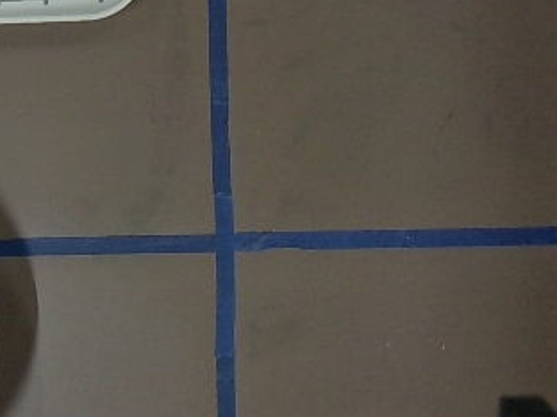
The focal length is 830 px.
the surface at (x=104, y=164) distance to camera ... 45 centimetres.
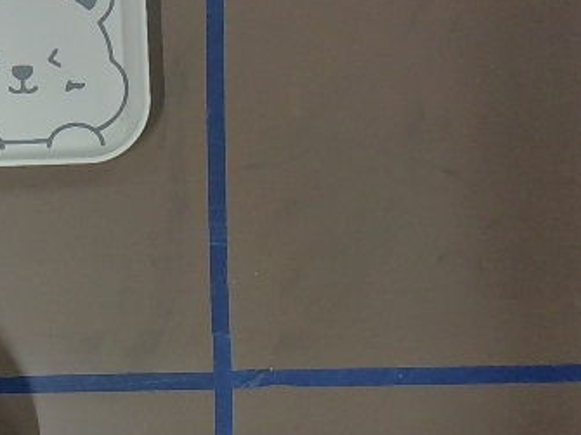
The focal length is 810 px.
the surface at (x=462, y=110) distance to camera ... 47 centimetres.
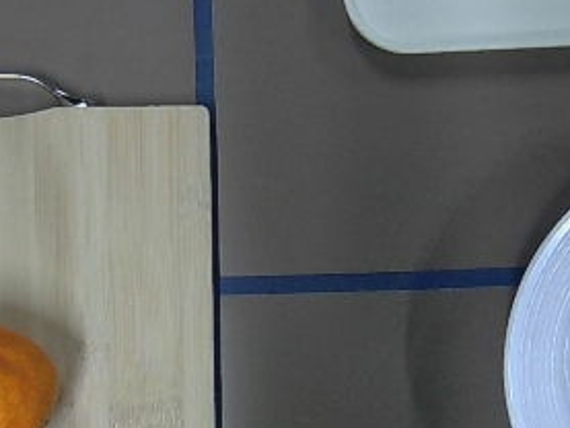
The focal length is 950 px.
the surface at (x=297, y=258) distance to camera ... 51 centimetres.
